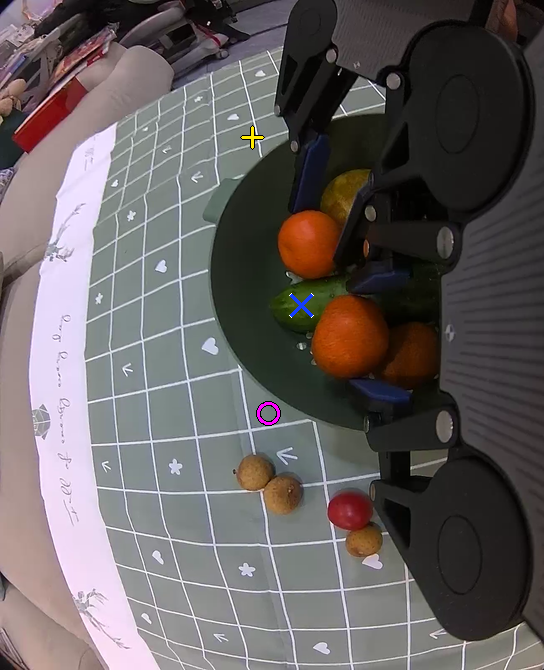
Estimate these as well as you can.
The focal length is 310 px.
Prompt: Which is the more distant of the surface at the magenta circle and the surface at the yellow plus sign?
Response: The surface at the yellow plus sign is farther.

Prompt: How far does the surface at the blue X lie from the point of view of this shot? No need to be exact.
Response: Approximately 19 centimetres.

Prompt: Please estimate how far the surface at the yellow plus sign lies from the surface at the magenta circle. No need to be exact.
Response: That's roughly 28 centimetres.

